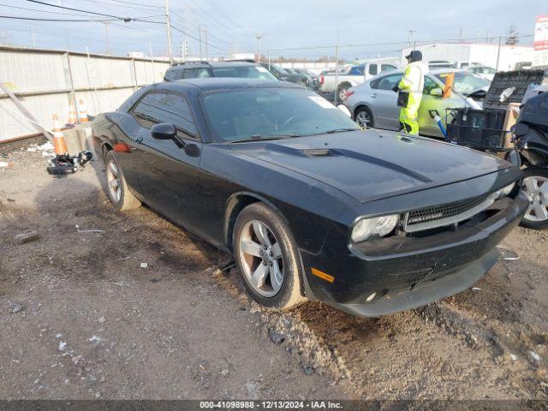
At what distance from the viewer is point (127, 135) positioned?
4754 mm

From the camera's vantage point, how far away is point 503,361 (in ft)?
8.36

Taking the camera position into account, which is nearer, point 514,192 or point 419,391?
point 419,391

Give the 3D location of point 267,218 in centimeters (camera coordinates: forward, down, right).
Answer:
(280, 8, -4)

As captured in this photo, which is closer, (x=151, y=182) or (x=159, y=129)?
(x=159, y=129)

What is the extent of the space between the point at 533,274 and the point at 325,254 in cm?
225

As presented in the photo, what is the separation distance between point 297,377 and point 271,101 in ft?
8.09

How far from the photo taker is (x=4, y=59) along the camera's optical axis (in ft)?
31.2

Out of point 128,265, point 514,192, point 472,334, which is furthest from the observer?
point 128,265

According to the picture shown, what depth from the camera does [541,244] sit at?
14.0 feet

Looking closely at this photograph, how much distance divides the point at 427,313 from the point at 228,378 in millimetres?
1451

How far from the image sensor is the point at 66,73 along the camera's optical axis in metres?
12.1

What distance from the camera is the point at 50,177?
287 inches

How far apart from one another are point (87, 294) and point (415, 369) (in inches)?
96.1

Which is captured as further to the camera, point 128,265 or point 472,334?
point 128,265

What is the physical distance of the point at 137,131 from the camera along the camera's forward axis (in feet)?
15.1

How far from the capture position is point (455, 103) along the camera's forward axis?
8.46 metres

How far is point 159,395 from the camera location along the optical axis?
235 cm

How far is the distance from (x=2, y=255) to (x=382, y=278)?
363 centimetres

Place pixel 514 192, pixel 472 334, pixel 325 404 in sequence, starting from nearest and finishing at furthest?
pixel 325 404 < pixel 472 334 < pixel 514 192

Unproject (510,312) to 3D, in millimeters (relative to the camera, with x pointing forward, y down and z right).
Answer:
(3039, 745, 1641)

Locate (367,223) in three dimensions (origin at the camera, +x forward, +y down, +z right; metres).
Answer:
(2.40, 0.10, 0.51)

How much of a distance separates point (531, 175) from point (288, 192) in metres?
3.33
